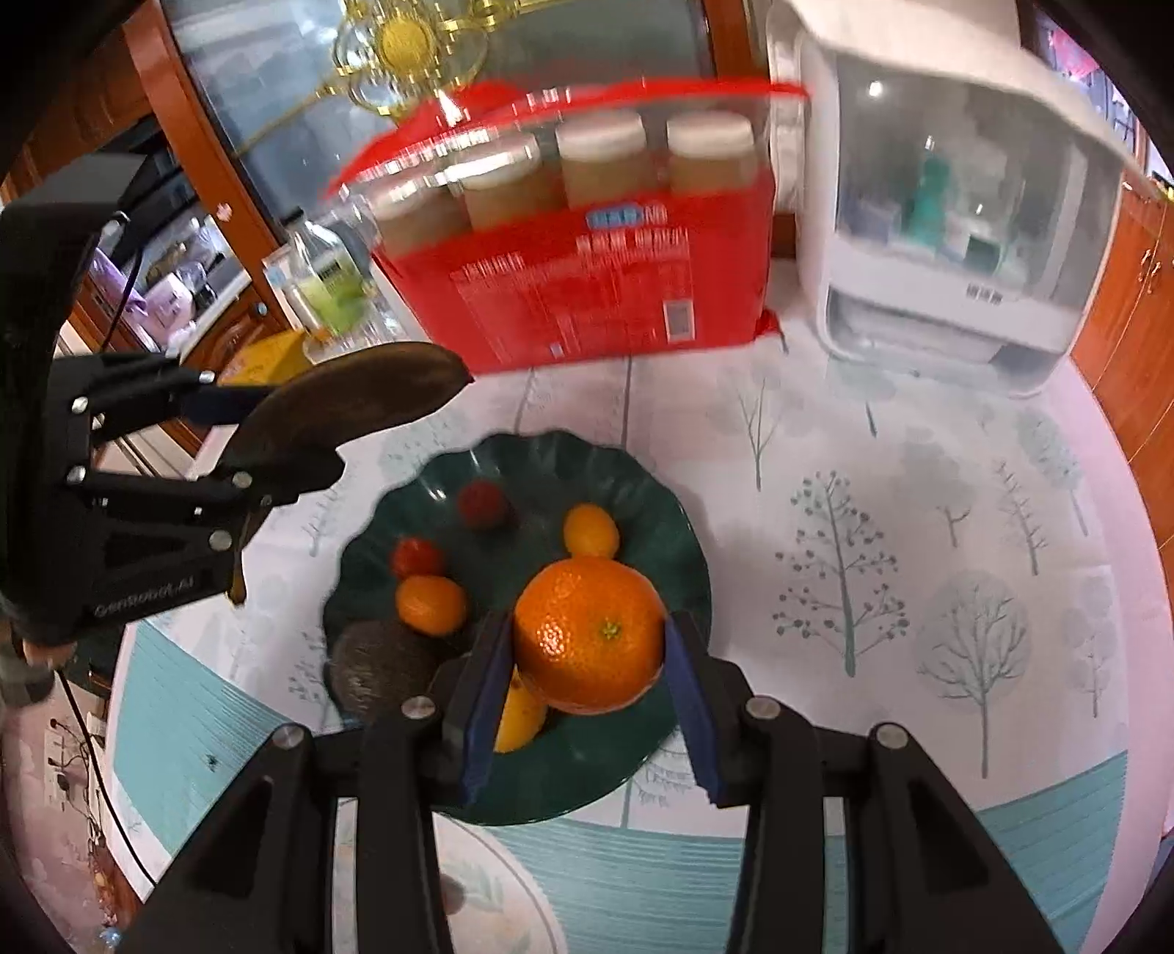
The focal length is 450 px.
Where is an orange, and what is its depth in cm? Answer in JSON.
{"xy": [588, 621], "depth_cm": 11.3}
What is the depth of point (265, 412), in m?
0.133
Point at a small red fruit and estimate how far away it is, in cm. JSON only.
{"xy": [417, 558], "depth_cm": 26.1}
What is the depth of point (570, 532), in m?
0.250
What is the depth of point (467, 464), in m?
0.304
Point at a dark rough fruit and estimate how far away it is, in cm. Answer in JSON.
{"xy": [381, 664], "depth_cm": 19.9}
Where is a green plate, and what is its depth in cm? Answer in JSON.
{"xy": [580, 756], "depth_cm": 19.8}
